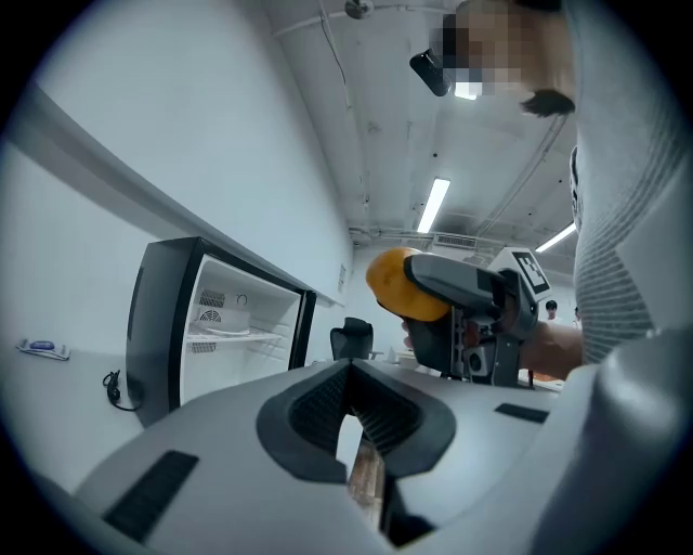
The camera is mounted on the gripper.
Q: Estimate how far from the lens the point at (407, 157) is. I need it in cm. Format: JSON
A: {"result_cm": 193.5}
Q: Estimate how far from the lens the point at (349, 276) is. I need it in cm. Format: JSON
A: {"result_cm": 381.8}
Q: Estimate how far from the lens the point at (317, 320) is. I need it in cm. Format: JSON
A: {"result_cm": 267.7}
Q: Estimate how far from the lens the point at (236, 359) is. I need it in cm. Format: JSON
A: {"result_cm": 50.5}
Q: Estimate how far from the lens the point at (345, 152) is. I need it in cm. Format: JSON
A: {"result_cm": 186.9}
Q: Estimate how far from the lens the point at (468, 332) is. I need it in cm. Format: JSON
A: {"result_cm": 15.3}
